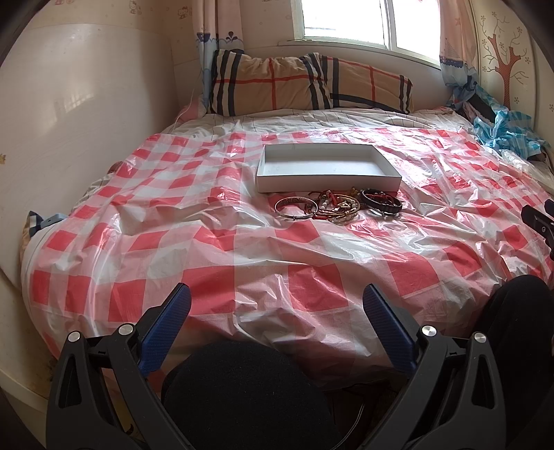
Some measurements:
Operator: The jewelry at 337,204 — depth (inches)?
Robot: The distance from the camera to the jewelry at 337,204 is 13.6 inches.
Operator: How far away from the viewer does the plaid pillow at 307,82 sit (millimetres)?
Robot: The z-distance from the camera to the plaid pillow at 307,82 is 911 millimetres.
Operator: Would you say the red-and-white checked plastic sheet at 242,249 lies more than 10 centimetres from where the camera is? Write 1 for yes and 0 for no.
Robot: 1
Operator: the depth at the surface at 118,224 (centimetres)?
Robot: The surface at 118,224 is at a depth of 29.9 centimetres.
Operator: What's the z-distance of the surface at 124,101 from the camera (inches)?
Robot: The surface at 124,101 has a depth from the camera of 24.4 inches.
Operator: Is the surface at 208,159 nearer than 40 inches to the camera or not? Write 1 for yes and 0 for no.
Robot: 1
